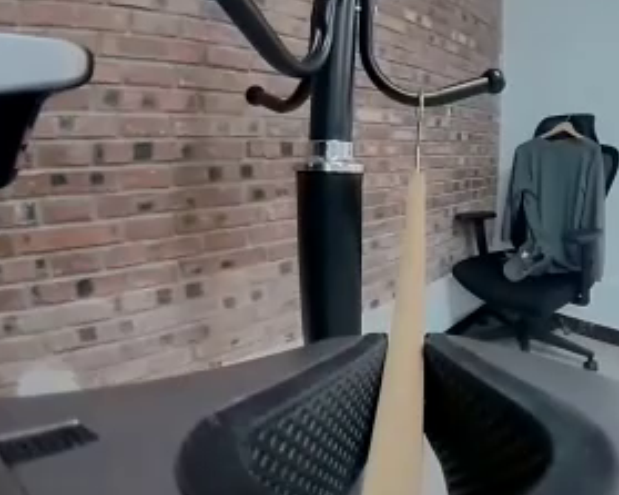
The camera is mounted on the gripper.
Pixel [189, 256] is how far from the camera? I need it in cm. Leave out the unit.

90

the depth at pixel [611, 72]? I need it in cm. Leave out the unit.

98

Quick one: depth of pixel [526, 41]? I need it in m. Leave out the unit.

1.27

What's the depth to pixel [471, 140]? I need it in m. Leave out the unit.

1.45

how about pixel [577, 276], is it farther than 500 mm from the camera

Yes.

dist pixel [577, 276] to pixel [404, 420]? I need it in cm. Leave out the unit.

149

